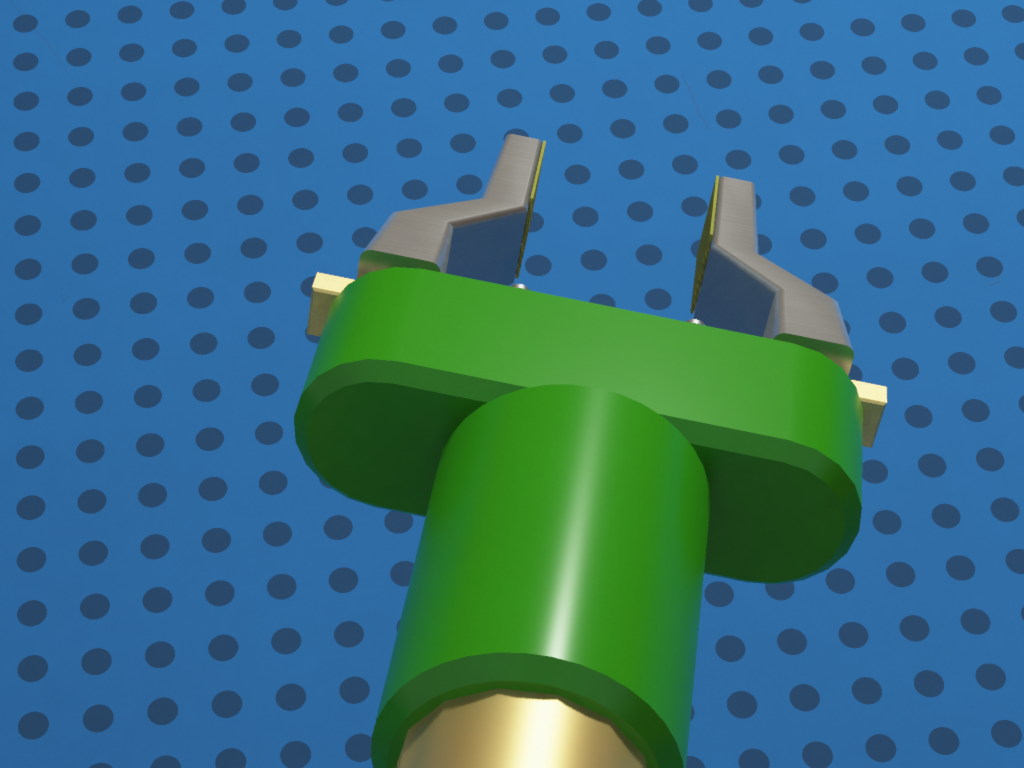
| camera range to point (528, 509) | 0.37 meters |
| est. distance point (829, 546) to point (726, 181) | 0.10 meters |
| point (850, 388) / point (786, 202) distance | 0.44 meters |
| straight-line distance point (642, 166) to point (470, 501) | 0.51 meters |
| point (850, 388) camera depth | 0.43 meters |
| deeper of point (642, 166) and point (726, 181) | point (642, 166) |
